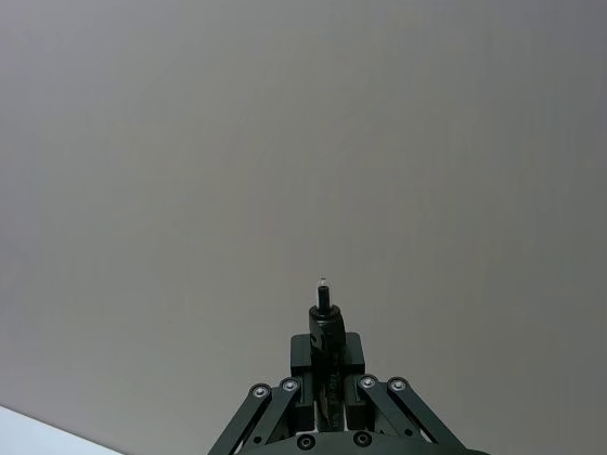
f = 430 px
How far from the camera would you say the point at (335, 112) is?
Roughly 26.3 cm.
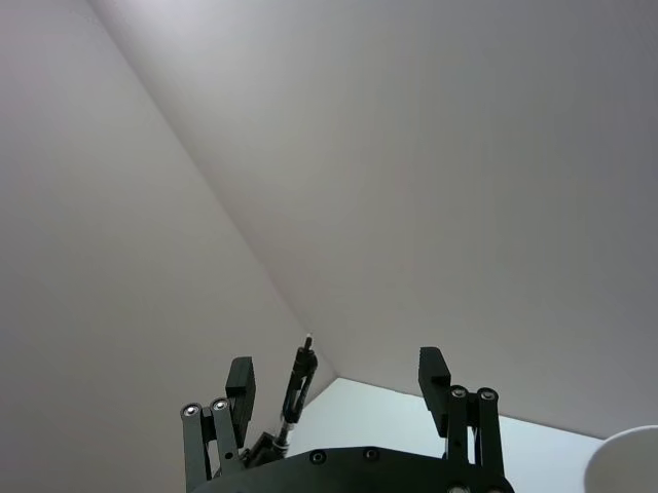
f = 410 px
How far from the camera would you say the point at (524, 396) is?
Roughly 46.4 cm.
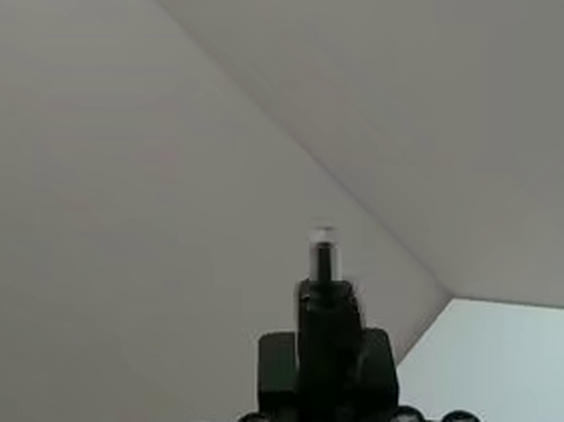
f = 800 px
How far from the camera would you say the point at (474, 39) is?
Roughly 46.5 cm.
